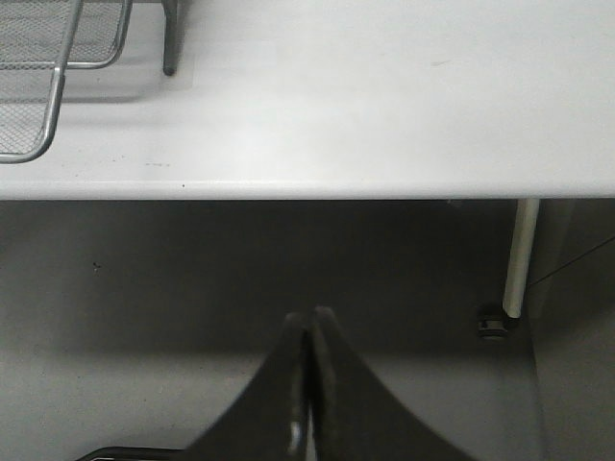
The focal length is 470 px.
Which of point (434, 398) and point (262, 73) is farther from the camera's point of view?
point (434, 398)

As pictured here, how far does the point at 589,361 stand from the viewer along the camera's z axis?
0.731m

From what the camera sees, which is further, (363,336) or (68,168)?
(363,336)

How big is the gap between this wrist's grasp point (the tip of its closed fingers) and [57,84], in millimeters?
253

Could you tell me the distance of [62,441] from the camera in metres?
1.038

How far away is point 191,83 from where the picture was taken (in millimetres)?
431

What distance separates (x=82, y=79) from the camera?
1.427ft

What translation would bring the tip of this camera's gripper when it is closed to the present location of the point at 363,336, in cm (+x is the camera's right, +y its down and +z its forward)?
(13.3, 23.8, 97.3)

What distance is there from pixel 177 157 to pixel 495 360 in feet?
2.998

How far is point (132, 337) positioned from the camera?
111.5 centimetres

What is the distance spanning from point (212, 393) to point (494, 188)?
87.0 centimetres

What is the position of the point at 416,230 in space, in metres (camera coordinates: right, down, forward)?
(0.277, 0.029, 1.170)

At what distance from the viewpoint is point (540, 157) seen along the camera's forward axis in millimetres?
393

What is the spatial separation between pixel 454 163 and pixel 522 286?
68.9 centimetres

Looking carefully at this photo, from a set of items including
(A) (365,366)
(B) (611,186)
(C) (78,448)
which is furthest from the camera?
(C) (78,448)

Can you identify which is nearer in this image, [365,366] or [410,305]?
[365,366]

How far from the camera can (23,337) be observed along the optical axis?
112.9 centimetres

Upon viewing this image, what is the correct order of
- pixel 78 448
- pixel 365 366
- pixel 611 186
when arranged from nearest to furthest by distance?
pixel 365 366 < pixel 611 186 < pixel 78 448

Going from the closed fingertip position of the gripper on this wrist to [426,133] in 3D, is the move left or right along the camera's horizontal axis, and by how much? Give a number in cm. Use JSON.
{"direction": "right", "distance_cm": 10.1}

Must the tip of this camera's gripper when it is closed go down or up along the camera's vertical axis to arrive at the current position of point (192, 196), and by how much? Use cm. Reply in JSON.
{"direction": "up", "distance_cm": 5.1}

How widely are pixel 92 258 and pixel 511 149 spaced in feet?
3.511

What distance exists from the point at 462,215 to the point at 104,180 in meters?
0.963

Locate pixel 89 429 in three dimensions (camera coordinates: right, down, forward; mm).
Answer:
(-470, 461, 1046)

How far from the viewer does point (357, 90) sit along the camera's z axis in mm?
423

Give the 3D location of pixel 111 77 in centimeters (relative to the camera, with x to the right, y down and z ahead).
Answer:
(-17.5, -13.0, 43.5)

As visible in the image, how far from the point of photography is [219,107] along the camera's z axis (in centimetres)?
42.1

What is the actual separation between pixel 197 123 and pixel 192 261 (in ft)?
2.628
